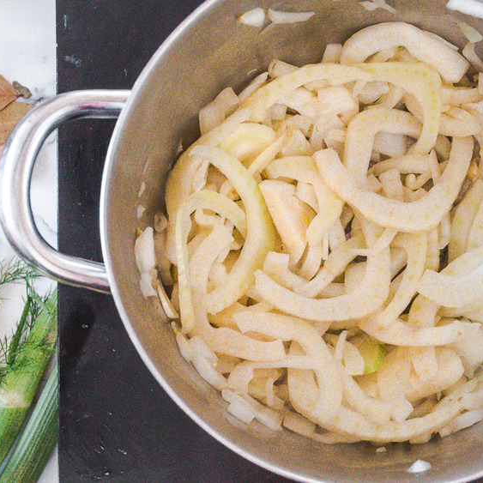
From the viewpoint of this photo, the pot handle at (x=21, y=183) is 29.3 centimetres away.
